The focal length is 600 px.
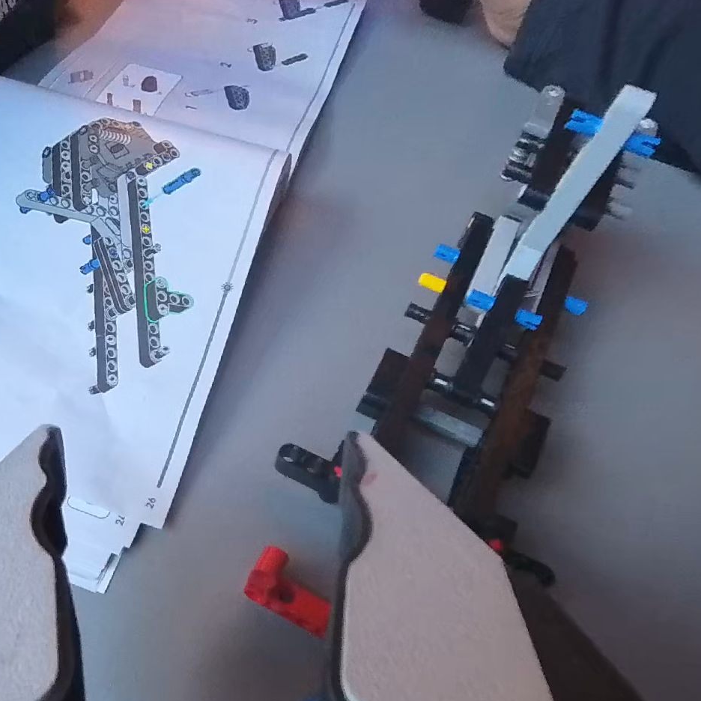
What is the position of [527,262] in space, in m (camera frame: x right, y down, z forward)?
(0.055, -0.025, 0.235)

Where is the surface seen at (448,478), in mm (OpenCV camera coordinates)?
(32, 46, 216)

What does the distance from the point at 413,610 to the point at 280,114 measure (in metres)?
0.292

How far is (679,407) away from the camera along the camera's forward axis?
0.269 meters

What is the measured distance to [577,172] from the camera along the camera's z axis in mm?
215

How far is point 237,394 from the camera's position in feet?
0.704

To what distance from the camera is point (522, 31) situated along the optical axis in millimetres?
393

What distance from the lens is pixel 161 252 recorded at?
0.225m

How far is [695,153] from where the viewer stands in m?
0.372

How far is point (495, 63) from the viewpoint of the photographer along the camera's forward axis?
42.0cm

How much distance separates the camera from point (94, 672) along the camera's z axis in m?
0.138

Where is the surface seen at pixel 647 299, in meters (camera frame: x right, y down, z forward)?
(0.121, -0.014, 0.309)

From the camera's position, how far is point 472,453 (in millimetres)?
214
